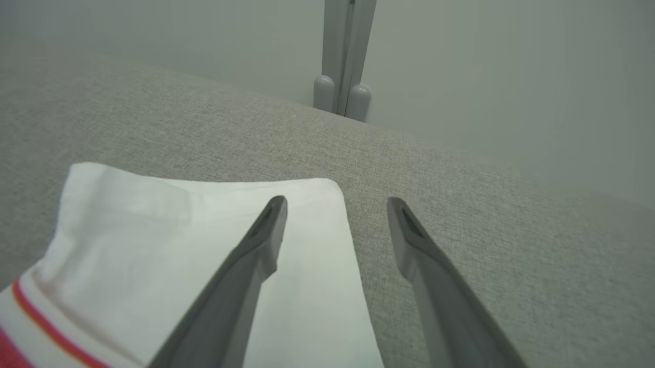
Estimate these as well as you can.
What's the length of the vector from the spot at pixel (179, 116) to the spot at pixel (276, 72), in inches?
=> ~11.7 inches
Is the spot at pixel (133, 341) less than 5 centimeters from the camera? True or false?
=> false
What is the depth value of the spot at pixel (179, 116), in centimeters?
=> ~22.3 centimeters
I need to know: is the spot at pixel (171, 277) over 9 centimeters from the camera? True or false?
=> true
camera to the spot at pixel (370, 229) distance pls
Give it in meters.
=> ~0.156 meters
